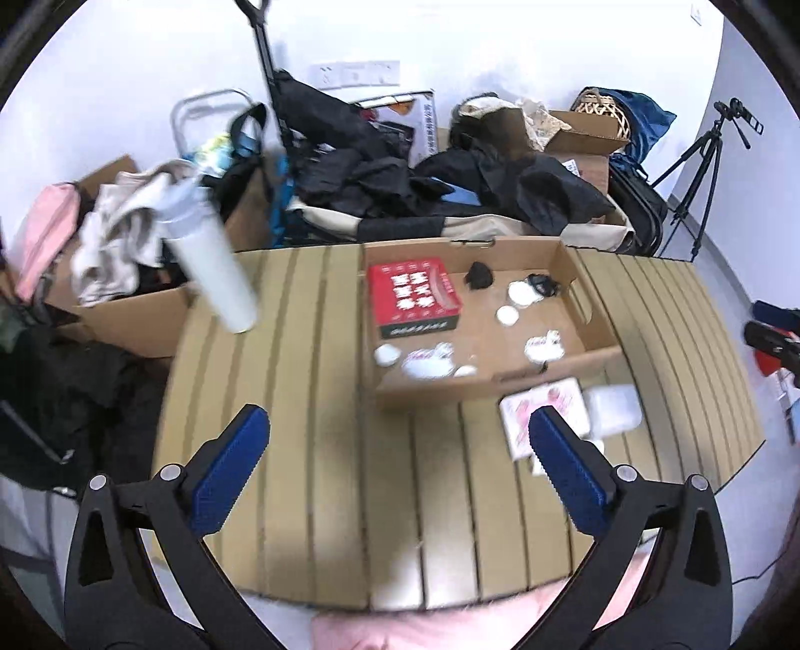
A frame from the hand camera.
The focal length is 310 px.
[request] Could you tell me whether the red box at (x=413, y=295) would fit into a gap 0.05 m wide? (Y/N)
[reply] N
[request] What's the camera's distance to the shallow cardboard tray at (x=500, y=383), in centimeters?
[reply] 31.2 cm
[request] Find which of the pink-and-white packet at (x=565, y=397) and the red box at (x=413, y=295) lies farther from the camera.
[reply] The red box
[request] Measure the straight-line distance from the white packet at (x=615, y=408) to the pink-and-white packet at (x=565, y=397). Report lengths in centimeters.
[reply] 7.6 cm
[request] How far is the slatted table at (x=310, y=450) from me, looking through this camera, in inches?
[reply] 12.4 in
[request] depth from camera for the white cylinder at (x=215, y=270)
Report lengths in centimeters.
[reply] 31.2 cm
